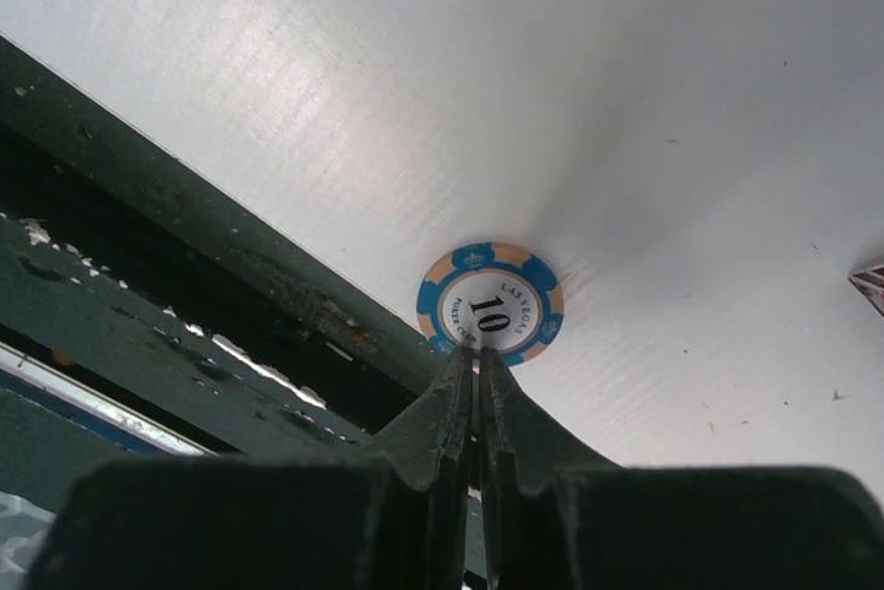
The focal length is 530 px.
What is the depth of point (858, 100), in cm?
11.3
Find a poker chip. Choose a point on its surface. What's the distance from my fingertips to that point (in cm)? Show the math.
Where the fingertips would meet: at (475, 355), depth ≈ 14.9 cm
Poker chip: at (489, 291), depth ≈ 14.1 cm
Forward = object depth - fingertip depth = 14.1 - 14.9 = -0.8 cm
Right of the fingertips ≈ 0.4 cm
Down from the fingertips ≈ -1.8 cm
Total distance = sqrt(forward^2 + right^2 + down^2) = sqrt((-0.8)^2 + 0.4^2 + (-1.8)^2) = 2.0 cm
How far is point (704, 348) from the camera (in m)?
0.152
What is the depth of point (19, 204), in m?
0.134
